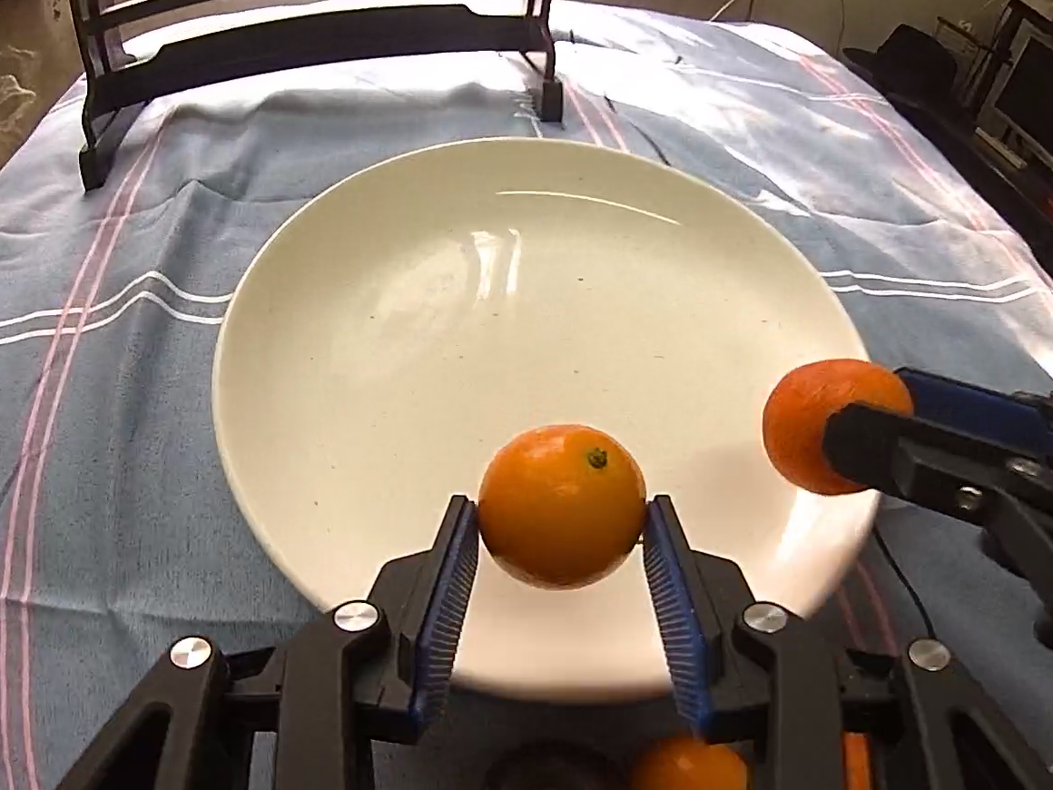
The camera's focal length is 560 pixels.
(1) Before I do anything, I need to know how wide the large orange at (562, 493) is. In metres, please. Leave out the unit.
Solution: 0.034
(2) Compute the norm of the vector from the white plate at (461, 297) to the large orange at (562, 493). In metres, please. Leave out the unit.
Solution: 0.149
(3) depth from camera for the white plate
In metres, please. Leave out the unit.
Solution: 0.237
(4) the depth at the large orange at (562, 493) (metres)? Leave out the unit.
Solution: 0.106
